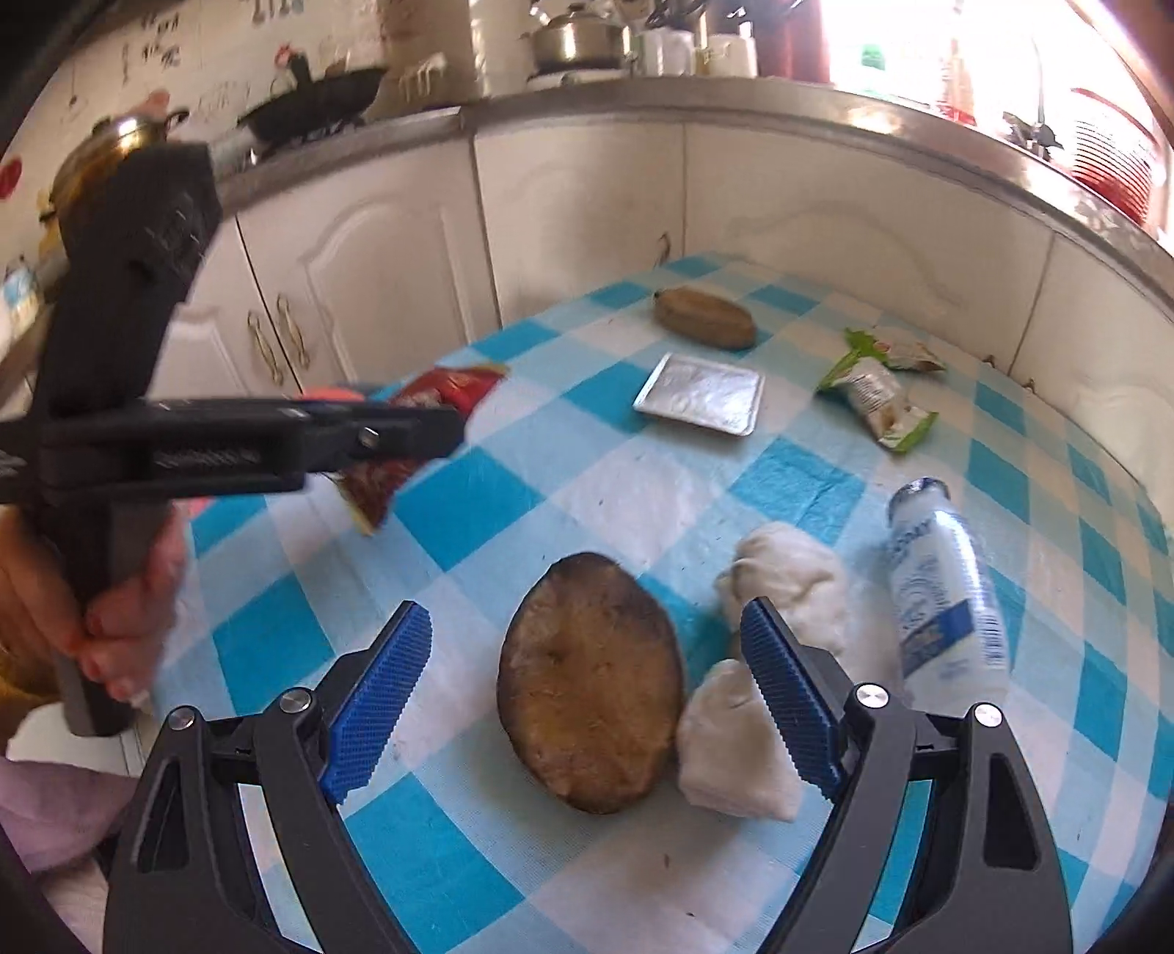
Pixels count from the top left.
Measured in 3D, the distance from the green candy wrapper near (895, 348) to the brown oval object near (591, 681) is twelve inches.
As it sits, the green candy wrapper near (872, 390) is one inch tall.
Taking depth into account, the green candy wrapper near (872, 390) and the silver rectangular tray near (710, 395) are four inches apart.
